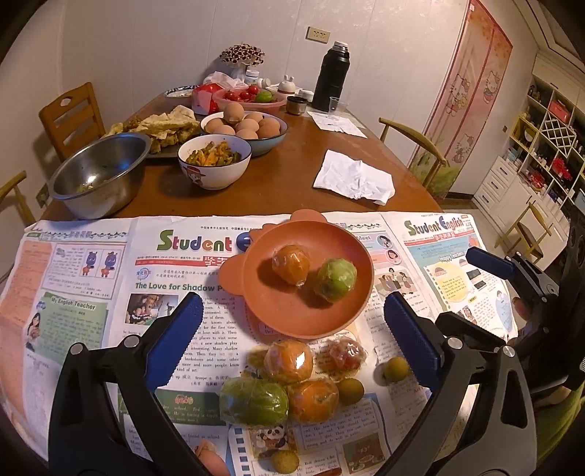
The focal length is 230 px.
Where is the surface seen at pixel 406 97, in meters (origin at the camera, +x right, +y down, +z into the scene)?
(0.760, -0.905, 1.160)

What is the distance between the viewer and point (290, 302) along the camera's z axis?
0.745 feet

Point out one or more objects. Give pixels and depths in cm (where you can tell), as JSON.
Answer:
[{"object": "black thermos", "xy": [331, 77], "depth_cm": 67.5}, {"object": "wrapped red fruit", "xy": [347, 353], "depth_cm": 17.7}, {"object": "counter", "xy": [292, 175], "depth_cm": 40.0}, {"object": "steel bowl", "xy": [98, 175]}, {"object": "newspaper", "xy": [91, 293]}, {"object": "large wrapped green fruit", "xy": [254, 401], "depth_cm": 12.6}]

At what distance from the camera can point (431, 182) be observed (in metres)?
1.87

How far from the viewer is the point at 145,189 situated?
0.31 metres

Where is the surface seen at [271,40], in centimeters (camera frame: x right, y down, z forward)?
(-9.7, -91.9, 77.8)

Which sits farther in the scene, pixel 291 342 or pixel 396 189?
pixel 396 189

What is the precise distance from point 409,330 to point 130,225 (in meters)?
0.32

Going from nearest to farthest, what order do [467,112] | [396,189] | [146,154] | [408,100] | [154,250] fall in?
1. [154,250]
2. [146,154]
3. [396,189]
4. [408,100]
5. [467,112]

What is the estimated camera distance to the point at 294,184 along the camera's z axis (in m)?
0.38

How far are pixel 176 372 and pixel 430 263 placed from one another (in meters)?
0.37

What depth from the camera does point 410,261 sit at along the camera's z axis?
0.30 meters

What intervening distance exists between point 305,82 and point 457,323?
4.037ft

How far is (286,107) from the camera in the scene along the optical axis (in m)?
0.66

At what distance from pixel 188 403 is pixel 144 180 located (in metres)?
0.34

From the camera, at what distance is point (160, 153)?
38.0 cm

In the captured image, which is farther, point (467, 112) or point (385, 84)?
point (467, 112)

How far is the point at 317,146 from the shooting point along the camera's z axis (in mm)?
516
